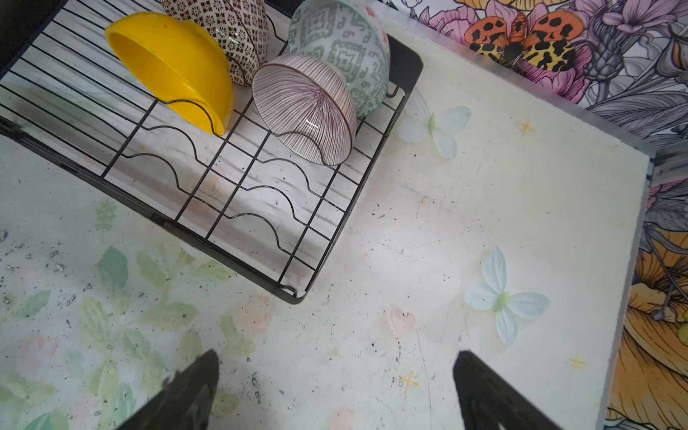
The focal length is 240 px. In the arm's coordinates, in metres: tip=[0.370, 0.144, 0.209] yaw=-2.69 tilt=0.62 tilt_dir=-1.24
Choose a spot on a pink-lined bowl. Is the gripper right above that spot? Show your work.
Pink-lined bowl: pixel (309, 108)
Where the gripper would land: (320, 298)
Error right in the image: about -0.015 m
Error up in the image: about 0.205 m
Image right, in the arm's axes = (cos(yaw), sin(yaw)) = (cos(-2.69), sin(-2.69)) = (-0.900, -0.436)
Image up, in the arm's axes = (-sin(yaw), cos(yaw)) = (0.436, -0.900)
Move = error right * image right + error up * image up = -0.015 * (-0.900, -0.436) + 0.205 * (0.436, -0.900) = (0.103, -0.178) m
Goal = tip + move = (0.370, 0.144) + (0.103, -0.178) = (0.473, -0.034) m
Length of the move = sqrt(0.103^2 + (-0.178)^2) = 0.206 m
Lined up (within 0.02 m)? 0.206 >= 0.02, so no
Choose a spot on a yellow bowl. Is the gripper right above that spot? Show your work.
Yellow bowl: pixel (178, 63)
Where the gripper would land: (320, 298)
Error right in the image: about -0.120 m
Error up in the image: about 0.190 m
Image right, in the arm's axes = (cos(yaw), sin(yaw)) = (cos(-2.69), sin(-2.69)) = (-0.900, -0.436)
Image up, in the arm's axes = (-sin(yaw), cos(yaw)) = (0.436, -0.900)
Move = error right * image right + error up * image up = -0.120 * (-0.900, -0.436) + 0.190 * (0.436, -0.900) = (0.191, -0.119) m
Goal = tip + move = (0.370, 0.144) + (0.191, -0.119) = (0.561, 0.025) m
Length of the move = sqrt(0.191^2 + (-0.119)^2) = 0.225 m
Lined up (within 0.02 m)? 0.225 >= 0.02, so no
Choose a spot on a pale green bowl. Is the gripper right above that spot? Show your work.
Pale green bowl: pixel (342, 48)
Where the gripper would land: (320, 298)
Error right in the image: about 0.024 m
Error up in the image: about 0.274 m
Image right, in the arm's axes = (cos(yaw), sin(yaw)) = (cos(-2.69), sin(-2.69)) = (-0.900, -0.436)
Image up, in the arm's axes = (-sin(yaw), cos(yaw)) = (0.436, -0.900)
Move = error right * image right + error up * image up = 0.024 * (-0.900, -0.436) + 0.274 * (0.436, -0.900) = (0.098, -0.257) m
Goal = tip + move = (0.370, 0.144) + (0.098, -0.257) = (0.468, -0.113) m
Length of the move = sqrt(0.098^2 + (-0.257)^2) = 0.275 m
Lined up (within 0.02 m)? 0.275 >= 0.02, so no
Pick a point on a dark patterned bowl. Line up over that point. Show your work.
Dark patterned bowl: pixel (230, 26)
Where the gripper would land: (320, 298)
Error right in the image: about -0.087 m
Error up in the image: about 0.244 m
Image right, in the arm's axes = (cos(yaw), sin(yaw)) = (cos(-2.69), sin(-2.69)) = (-0.900, -0.436)
Image up, in the arm's axes = (-sin(yaw), cos(yaw)) = (0.436, -0.900)
Move = error right * image right + error up * image up = -0.087 * (-0.900, -0.436) + 0.244 * (0.436, -0.900) = (0.185, -0.182) m
Goal = tip + move = (0.370, 0.144) + (0.185, -0.182) = (0.555, -0.038) m
Length of the move = sqrt(0.185^2 + (-0.182)^2) = 0.260 m
Lined up already (within 0.02 m)? 0.260 >= 0.02, so no
